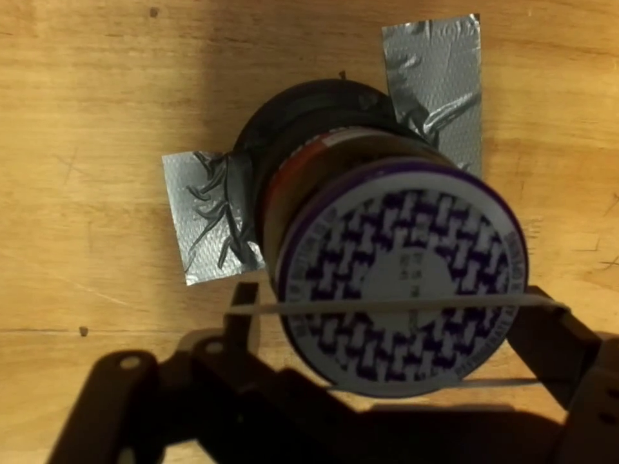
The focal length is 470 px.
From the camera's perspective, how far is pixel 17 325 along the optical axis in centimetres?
25.3

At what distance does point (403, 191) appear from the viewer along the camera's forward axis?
0.389ft

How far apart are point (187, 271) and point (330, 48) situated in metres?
0.136

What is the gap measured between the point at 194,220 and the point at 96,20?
0.338 ft

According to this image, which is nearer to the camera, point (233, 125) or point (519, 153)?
point (233, 125)

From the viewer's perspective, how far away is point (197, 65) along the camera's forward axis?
225 millimetres

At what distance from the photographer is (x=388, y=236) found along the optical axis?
0.123m

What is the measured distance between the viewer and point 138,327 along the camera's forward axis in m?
0.262

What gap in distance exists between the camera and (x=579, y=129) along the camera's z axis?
25.7 centimetres

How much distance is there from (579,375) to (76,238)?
0.746 ft

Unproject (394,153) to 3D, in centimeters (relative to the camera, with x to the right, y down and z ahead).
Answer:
(2.3, -2.2, 13.2)

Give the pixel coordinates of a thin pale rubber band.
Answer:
(462,301)

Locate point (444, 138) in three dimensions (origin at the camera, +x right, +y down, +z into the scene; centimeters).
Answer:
(7.0, -4.9, 24.9)

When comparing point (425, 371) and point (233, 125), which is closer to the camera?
point (425, 371)

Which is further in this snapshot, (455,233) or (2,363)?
(2,363)

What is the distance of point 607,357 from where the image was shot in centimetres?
11.3

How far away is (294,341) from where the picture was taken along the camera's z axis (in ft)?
0.405

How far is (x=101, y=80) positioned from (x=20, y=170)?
6.1 cm
